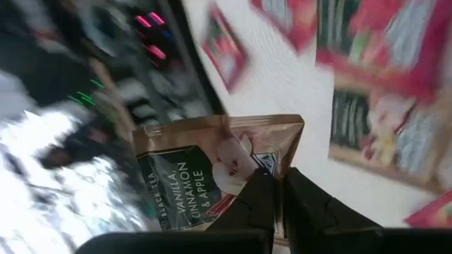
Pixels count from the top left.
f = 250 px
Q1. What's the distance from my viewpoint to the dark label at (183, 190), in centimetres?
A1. 10.4

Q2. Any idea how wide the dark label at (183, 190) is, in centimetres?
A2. 2.8

